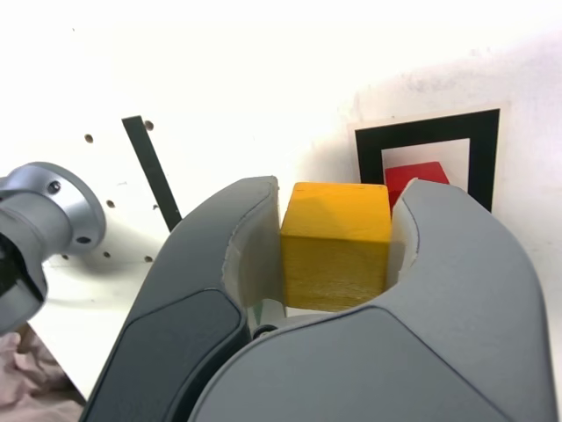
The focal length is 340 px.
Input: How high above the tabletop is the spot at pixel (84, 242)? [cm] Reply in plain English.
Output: Measured up from the tabletop, the spot at pixel (84, 242) is at 1.6 centimeters.
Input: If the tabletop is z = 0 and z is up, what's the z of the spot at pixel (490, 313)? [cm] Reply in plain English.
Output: Measured up from the tabletop, the spot at pixel (490, 313) is at 21.0 centimeters.
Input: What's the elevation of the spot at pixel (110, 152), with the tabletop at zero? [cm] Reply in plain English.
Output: Measured up from the tabletop, the spot at pixel (110, 152) is at 0.0 centimeters.
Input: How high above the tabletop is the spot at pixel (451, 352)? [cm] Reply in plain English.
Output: The spot at pixel (451, 352) is 21.9 centimeters above the tabletop.
